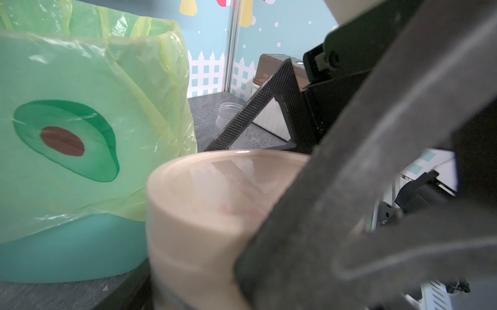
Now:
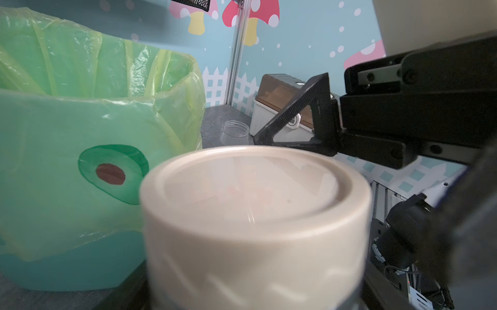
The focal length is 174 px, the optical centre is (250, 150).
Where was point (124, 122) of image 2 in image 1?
[66, 69]
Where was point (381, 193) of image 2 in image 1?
[390, 178]
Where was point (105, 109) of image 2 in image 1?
[34, 48]
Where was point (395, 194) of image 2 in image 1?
[403, 176]
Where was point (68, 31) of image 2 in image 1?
out of view
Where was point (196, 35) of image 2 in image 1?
[188, 17]
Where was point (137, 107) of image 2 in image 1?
[83, 50]
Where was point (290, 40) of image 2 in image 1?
[289, 17]
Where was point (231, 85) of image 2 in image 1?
[229, 71]
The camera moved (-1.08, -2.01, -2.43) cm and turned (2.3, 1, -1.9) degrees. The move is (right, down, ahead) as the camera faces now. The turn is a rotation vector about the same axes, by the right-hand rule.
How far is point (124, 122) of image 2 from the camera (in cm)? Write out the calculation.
In image 1: (66, 69)
Lens distortion: small, but non-square pixels can throw off triangulation
Depth ≈ 11.0 cm
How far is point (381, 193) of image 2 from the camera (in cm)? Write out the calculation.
In image 1: (390, 178)
Lens distortion: small
With the camera's turn undone = (390, 178) rotated by (-2.3, -1, 1.9) degrees = (385, 189)
Parallax in x = 385 − 381 = 4 px, too small to triangulate
Depth ≈ 59.3 cm
